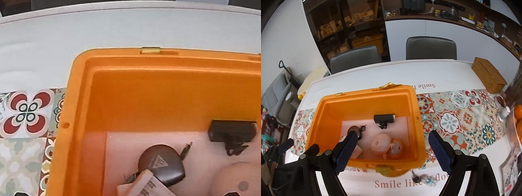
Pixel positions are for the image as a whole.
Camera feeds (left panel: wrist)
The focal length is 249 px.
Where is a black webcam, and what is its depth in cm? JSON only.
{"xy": [231, 132], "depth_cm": 31.1}
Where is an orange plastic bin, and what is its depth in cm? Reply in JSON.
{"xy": [85, 79], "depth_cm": 24.4}
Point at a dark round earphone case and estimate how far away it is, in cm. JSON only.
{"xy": [162, 164], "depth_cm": 29.2}
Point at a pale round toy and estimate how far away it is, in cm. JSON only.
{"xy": [243, 182], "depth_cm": 25.4}
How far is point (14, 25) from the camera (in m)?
0.560
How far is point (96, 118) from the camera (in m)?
0.274
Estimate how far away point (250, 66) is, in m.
0.245
